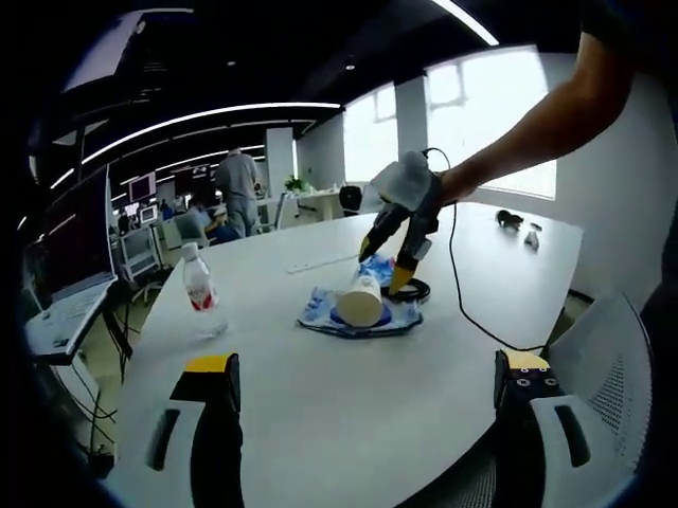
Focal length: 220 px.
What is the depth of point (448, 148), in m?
2.539
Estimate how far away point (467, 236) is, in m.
0.851
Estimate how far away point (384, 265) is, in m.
0.540
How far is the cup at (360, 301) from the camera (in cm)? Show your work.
Physical span ~ 7.2 cm
Endpoints: (336, 301), (381, 301)
Span in the image = 381 - 336 = 45 px
Distance from the camera = focal length * physical span / span in the image = 220 * 7.2 / 45 = 35.2 cm
